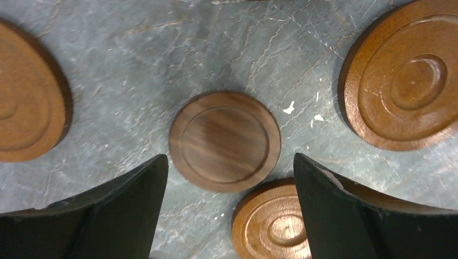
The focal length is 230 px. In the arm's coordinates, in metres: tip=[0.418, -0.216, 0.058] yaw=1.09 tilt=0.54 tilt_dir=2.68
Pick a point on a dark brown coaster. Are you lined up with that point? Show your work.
Dark brown coaster: pixel (224, 141)
Spot straight below the gripper: (230, 138)
Gap right in the image ≈ -0.004 m
Gap up in the image ≈ -0.003 m
Image right, in the arm's axes = (cos(yaw), sin(yaw)) = (cos(1.09), sin(1.09)) = (0.462, 0.887)
Image up, in the arm's axes = (-sin(yaw), cos(yaw)) = (-0.887, 0.462)
Move = gap right · image right + gap up · image up = -0.004 · (0.462, 0.887) + (-0.003) · (-0.887, 0.462) = (0.001, -0.005) m
Goal = tip + move = (0.418, -0.216) + (0.001, -0.005) = (0.419, -0.221) m
Distance to move = √(0.001² + (-0.005)²) = 0.005 m
Lined up (within 0.02 m)? 0.005 < 0.02, so yes
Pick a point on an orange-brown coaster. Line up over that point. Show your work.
Orange-brown coaster: pixel (35, 96)
Spot straight below the gripper: (230, 138)
Gap right in the image ≈ -0.139 m
Gap up in the image ≈ 0.036 m
Image right, in the arm's axes = (cos(yaw), sin(yaw)) = (cos(1.09), sin(1.09)) = (0.462, 0.887)
Image up, in the arm's axes = (-sin(yaw), cos(yaw)) = (-0.887, 0.462)
Move = gap right · image right + gap up · image up = -0.139 · (0.462, 0.887) + 0.036 · (-0.887, 0.462) = (-0.096, -0.107) m
Goal = tip + move = (0.418, -0.216) + (-0.096, -0.107) = (0.322, -0.323) m
Distance to move = √((-0.096)² + (-0.107)²) = 0.144 m
Lined up before the move (within 0.02 m)? 0.144 ≥ 0.02, so no
